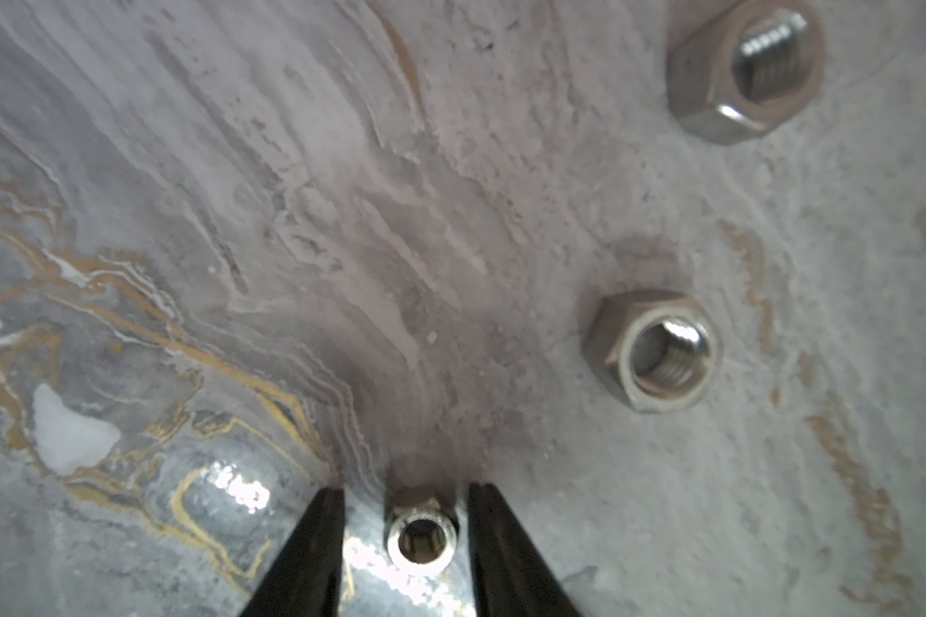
how far to the silver nut @ (422, 536) from gripper tips in each direction
(in centimetres) 0.4 right / 0.9 down / 0.4 back
